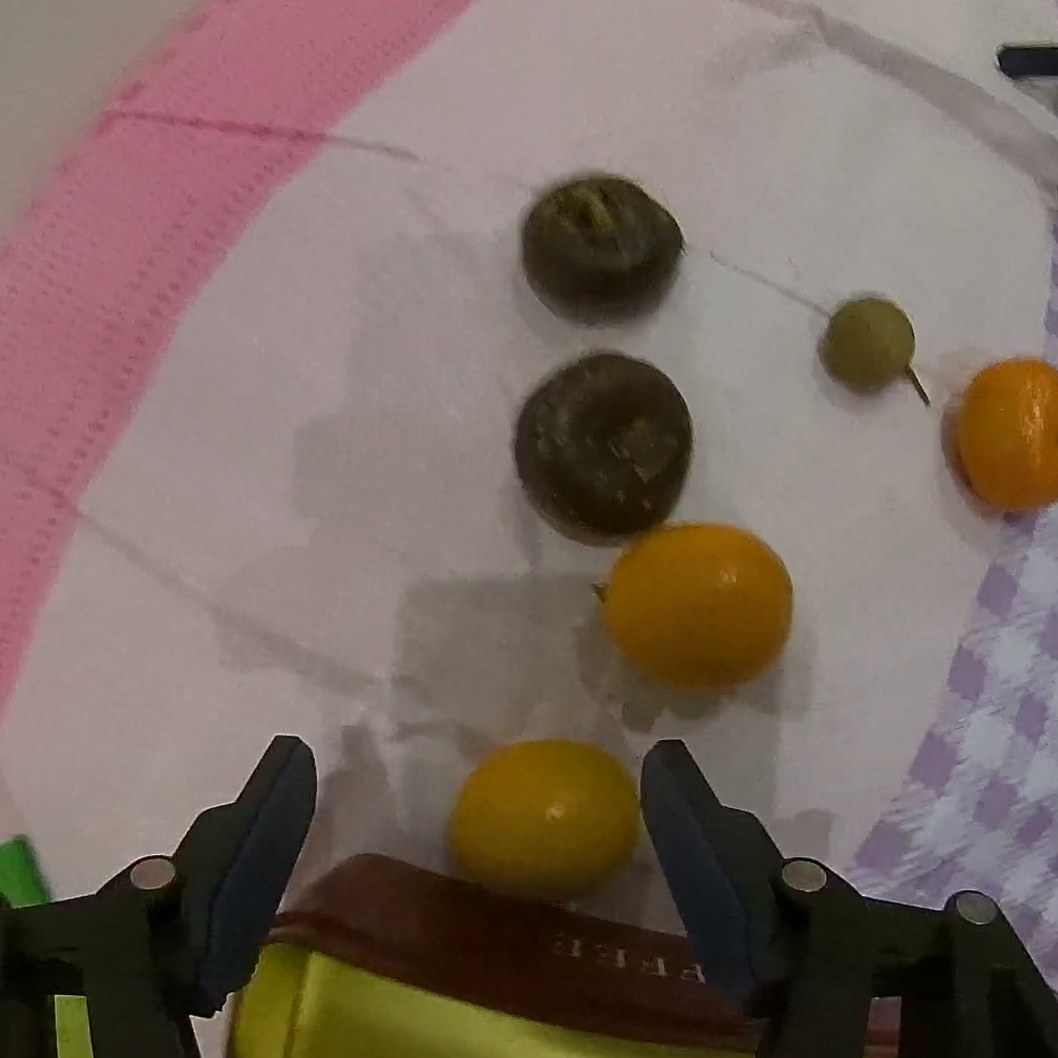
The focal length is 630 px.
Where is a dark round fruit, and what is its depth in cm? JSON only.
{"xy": [602, 441], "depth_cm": 12.9}
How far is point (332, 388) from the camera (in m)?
0.17
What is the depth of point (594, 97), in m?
0.17
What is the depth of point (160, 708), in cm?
17.1
